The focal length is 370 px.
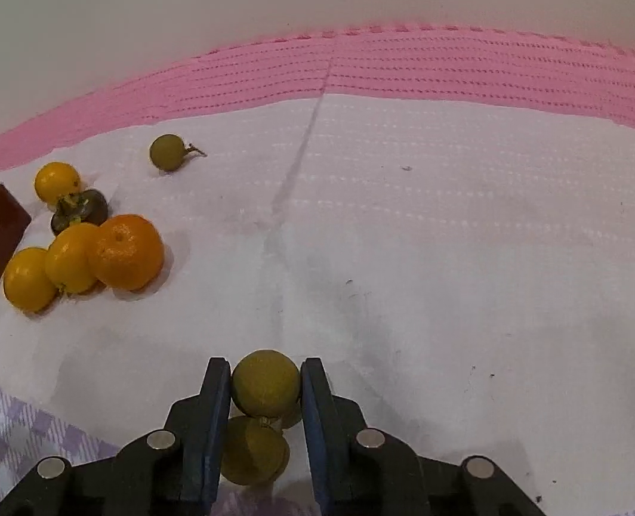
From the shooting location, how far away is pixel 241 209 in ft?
0.631

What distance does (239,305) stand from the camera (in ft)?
0.511

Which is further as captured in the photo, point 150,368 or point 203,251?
point 203,251

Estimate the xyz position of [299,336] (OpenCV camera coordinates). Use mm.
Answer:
(-7, 30, 140)

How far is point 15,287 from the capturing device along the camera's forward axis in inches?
6.16

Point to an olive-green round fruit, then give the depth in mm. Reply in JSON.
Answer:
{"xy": [265, 384], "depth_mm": 101}

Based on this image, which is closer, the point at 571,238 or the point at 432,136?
the point at 571,238

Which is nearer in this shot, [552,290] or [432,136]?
[552,290]

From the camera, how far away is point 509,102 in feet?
0.725

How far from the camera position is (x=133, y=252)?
6.20 inches

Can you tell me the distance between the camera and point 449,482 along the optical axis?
0.215ft

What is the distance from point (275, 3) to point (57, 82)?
33.6 centimetres

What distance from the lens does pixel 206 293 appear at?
6.45 inches

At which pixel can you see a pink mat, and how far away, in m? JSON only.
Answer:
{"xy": [445, 61], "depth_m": 0.264}

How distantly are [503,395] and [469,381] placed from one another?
0.047 feet

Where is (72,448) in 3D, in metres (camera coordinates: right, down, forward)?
(-0.107, 0.086, 0.121)

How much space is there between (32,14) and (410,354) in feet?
1.869

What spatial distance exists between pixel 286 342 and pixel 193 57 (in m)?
0.389

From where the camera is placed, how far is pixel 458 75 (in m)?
0.250
